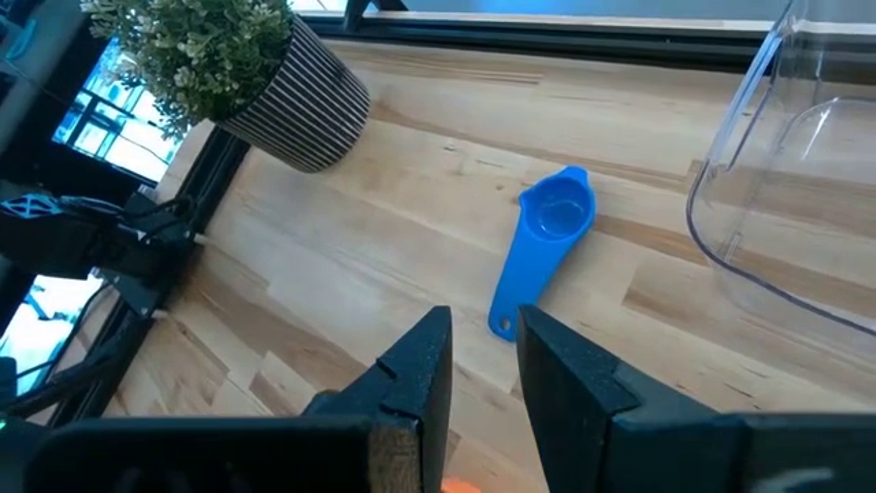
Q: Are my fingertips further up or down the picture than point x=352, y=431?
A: Up.
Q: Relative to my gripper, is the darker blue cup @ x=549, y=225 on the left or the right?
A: Right.
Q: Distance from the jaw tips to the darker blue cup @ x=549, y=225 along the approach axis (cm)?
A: 22.3 cm.
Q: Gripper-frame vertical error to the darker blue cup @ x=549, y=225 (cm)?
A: Down 4.5 cm.
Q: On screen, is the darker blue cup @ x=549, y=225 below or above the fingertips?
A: Above.
